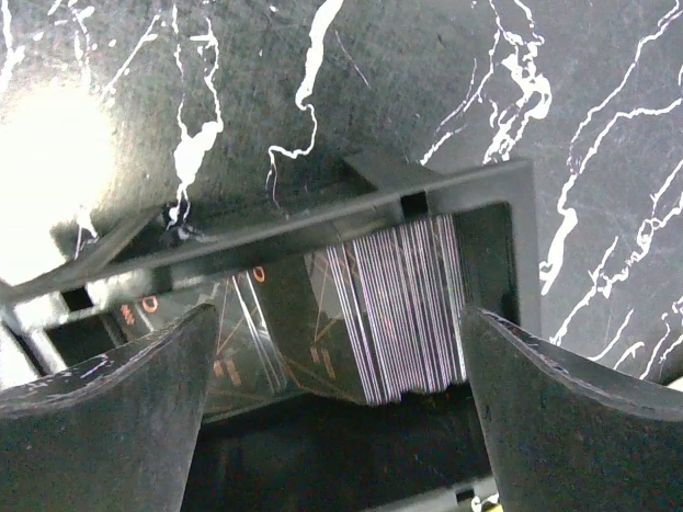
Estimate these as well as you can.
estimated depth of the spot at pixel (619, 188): 21 centimeters
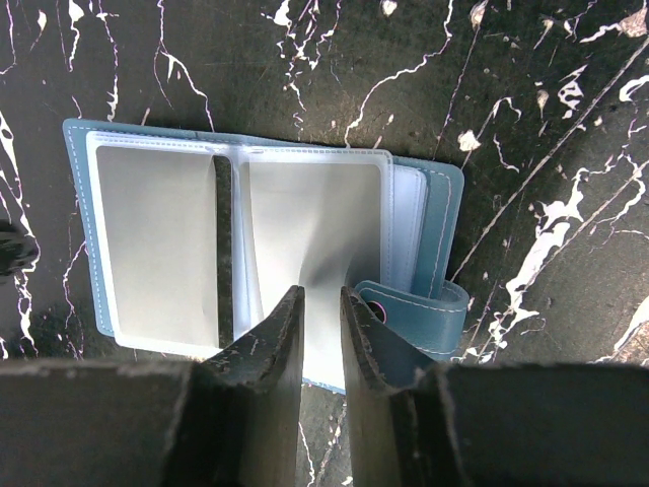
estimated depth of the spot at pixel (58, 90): 18 centimeters
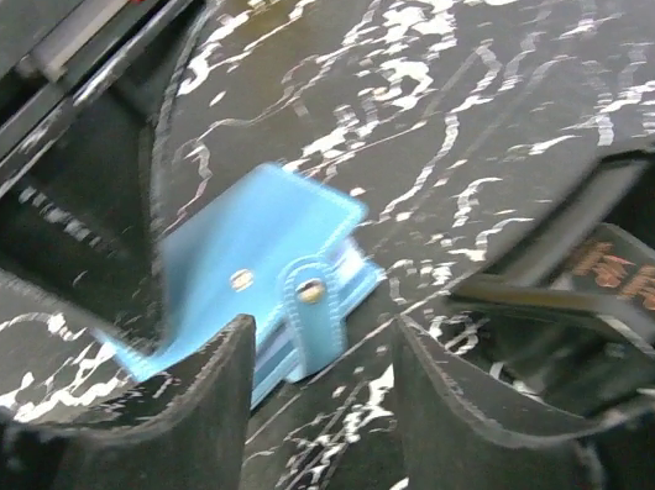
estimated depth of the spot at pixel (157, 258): 16 centimeters
